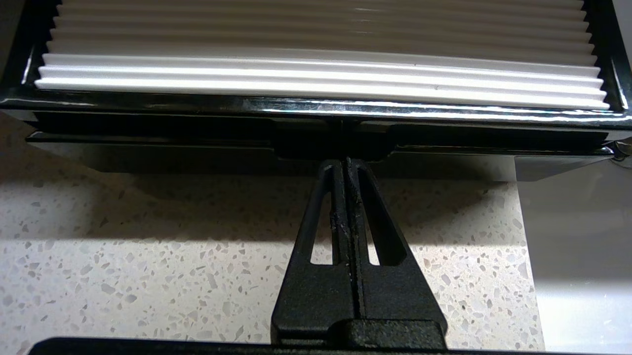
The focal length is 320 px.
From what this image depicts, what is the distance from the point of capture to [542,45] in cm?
12.5

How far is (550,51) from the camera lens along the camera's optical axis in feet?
0.410

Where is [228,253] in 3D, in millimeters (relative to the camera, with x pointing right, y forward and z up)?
(-44, 161, -36)

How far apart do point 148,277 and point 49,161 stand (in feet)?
0.274

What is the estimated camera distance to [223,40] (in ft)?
0.384

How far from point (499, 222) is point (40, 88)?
21.1 cm

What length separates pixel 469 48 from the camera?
123mm

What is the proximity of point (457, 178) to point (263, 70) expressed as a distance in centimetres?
10.9

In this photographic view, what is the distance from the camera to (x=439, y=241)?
0.169 m

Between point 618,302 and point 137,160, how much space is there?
418 millimetres

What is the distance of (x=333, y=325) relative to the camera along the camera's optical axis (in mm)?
70

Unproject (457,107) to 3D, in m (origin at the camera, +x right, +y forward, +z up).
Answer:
(0.051, 0.115, 0.027)

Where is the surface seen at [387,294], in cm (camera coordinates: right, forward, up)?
(1.7, 7.7, -2.7)

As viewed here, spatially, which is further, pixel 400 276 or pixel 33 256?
pixel 33 256

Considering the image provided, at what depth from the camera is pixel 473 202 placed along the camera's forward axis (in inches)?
6.93

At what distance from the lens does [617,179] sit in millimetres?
355

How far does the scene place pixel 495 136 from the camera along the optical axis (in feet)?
0.401

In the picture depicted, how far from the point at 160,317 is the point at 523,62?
0.191m

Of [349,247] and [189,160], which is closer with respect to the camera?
[349,247]

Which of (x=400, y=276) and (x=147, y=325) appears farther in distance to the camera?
(x=147, y=325)
